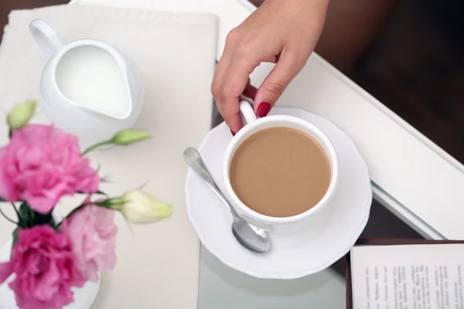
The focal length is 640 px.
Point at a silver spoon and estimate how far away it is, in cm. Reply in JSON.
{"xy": [239, 224], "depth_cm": 53.4}
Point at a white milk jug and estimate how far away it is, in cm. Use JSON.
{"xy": [88, 86], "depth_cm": 54.0}
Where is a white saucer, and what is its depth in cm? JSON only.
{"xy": [292, 246], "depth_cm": 52.7}
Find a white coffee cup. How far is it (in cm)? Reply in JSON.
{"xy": [264, 124], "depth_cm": 52.0}
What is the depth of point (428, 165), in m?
0.559
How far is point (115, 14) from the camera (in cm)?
60.3
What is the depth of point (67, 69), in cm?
53.7
